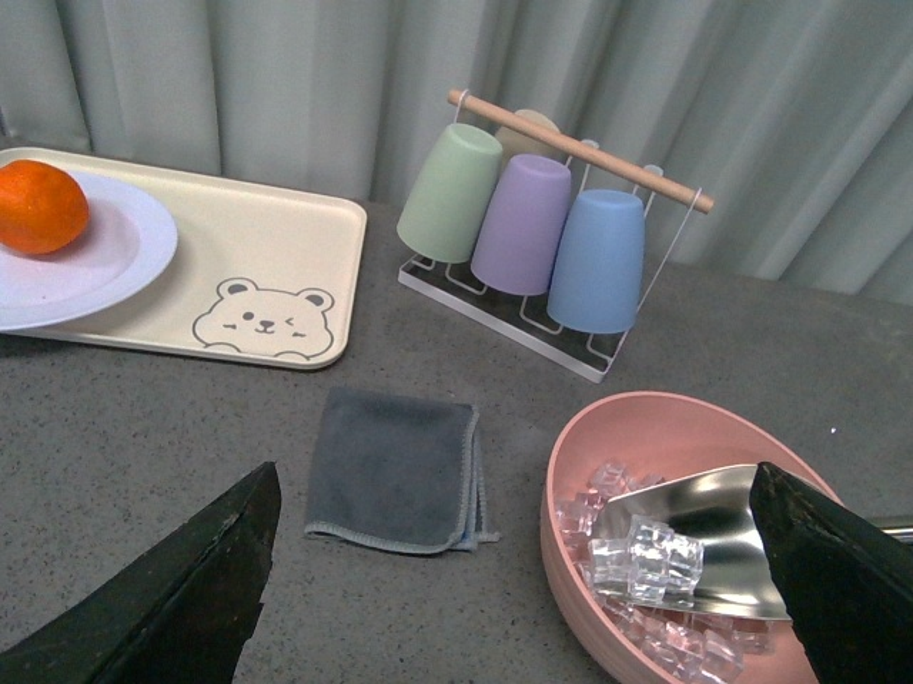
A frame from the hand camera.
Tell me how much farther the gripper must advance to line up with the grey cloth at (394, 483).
~8.8 in.

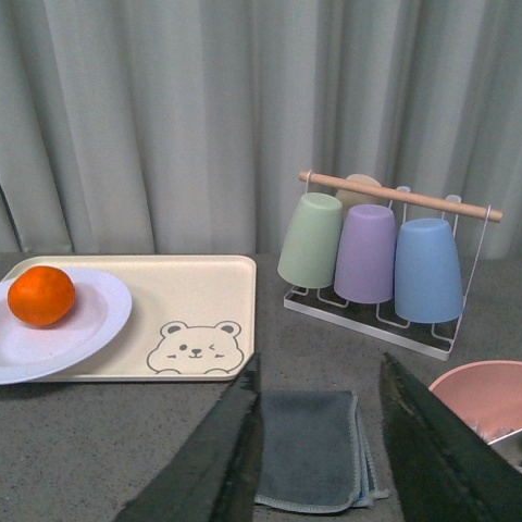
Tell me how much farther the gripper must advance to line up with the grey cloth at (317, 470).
~6.8 in.

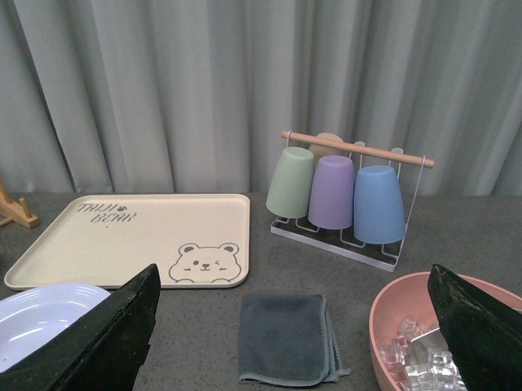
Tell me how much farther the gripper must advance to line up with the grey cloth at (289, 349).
~7.0 in.

